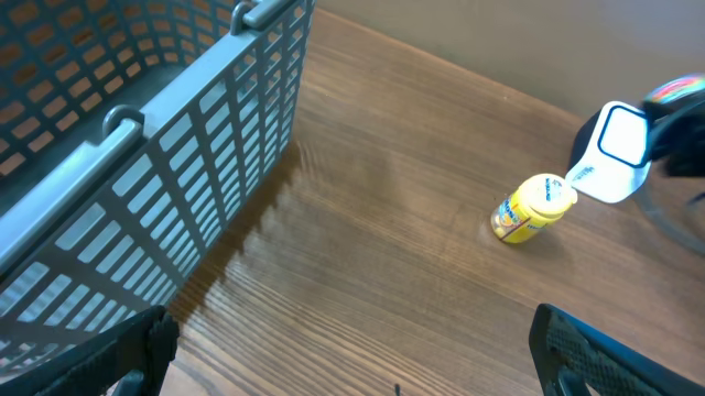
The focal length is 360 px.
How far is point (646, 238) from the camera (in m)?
0.521
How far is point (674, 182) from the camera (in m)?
0.587
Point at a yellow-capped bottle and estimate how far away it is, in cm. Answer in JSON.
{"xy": [544, 197], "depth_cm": 40.4}
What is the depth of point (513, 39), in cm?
59.5
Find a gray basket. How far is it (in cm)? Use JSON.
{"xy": [148, 105], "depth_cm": 17.9}
